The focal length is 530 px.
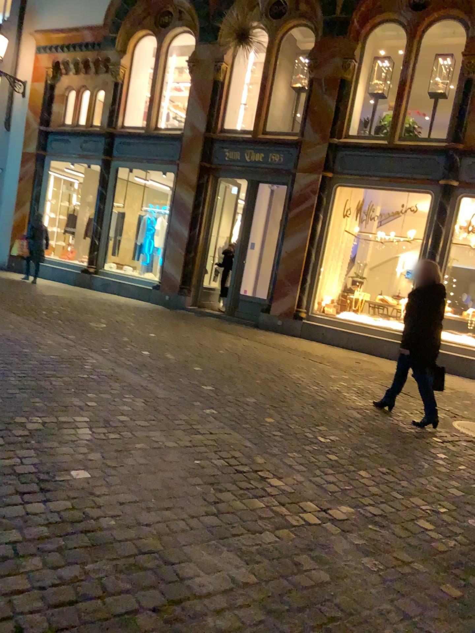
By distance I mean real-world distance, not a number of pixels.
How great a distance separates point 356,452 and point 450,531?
109cm

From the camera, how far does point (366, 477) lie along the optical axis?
3.55 meters

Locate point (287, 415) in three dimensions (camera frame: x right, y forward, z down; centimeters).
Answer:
(44, 464, 94)

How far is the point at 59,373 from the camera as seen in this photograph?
14.8 ft

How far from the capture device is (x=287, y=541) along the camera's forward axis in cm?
251

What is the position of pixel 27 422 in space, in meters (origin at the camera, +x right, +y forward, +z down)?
(-1.33, 3.34, 0.72)

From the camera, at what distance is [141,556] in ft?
7.08

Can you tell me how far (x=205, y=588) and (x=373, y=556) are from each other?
3.07 ft

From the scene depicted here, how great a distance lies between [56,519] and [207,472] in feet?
3.45

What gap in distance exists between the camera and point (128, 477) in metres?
2.87

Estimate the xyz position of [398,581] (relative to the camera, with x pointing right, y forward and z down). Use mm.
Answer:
(727, 2363, 1222)

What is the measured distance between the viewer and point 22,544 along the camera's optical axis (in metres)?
2.08

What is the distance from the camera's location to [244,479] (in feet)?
10.3

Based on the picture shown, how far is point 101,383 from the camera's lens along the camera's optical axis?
4539 millimetres

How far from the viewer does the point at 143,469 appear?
3.01 metres
